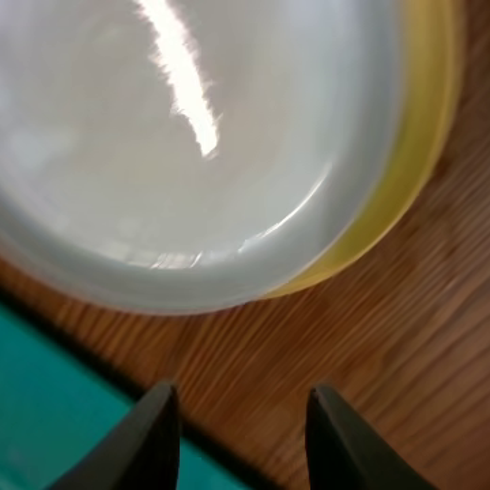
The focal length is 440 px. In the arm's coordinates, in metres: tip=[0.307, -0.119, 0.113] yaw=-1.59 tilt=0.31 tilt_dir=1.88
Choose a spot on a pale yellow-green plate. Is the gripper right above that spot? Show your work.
Pale yellow-green plate: at (425, 116)
Where the gripper would land: (320, 195)
Offset right in the picture: about 0.035 m
Offset up in the picture: about 0.036 m
Picture right, in the arm's axes = (cos(yaw), sin(yaw)) = (cos(-1.59), sin(-1.59)) = (-0.019, -1.000)
Picture up, in the arm's axes = (-sin(yaw), cos(yaw)) = (1.000, -0.019)
Move = offset right * picture right + offset up * picture up = 0.035 * (-0.019, -1.000) + 0.036 * (1.000, -0.019) = (0.035, -0.036) m
New position = tip + move = (0.307, -0.119) + (0.035, -0.036) = (0.342, -0.155) m
Distance to move = sqrt(0.035^2 + (-0.036)^2) = 0.050 m
Lined up (within 0.02 m)? 0.050 >= 0.02, so no
